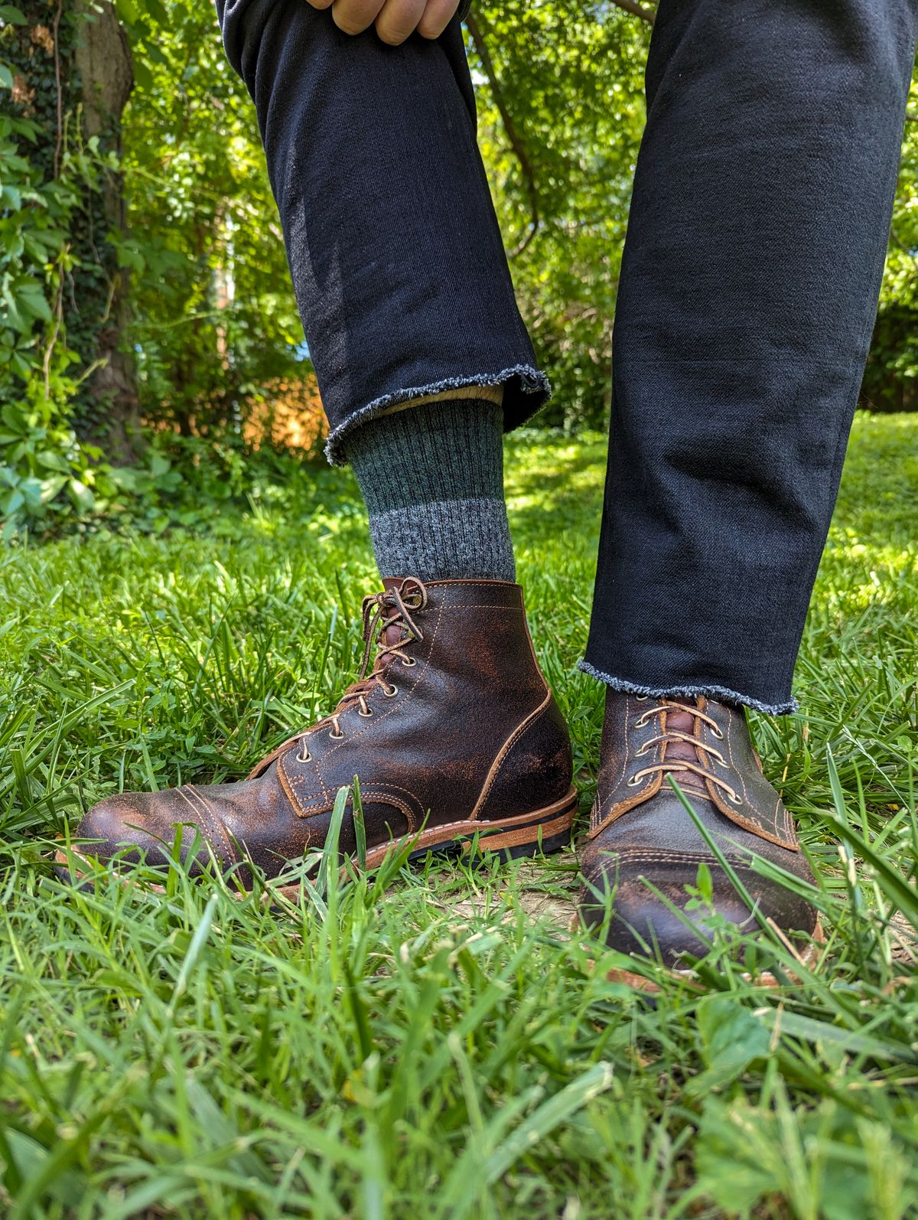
> Tell me the distance from the viewpoint to the cuffed jean hem at (x=515, y=402). A rough figure will do. Write numbers in words.
Sixty-four centimetres.
> depth of the lug rubber sole at (x=431, y=838)
A rough figure will do. Write numbers in words.
Sixty-one centimetres.
> Distance of the spot at pixel (x=7, y=800) from camera < 40 centimetres?
No.
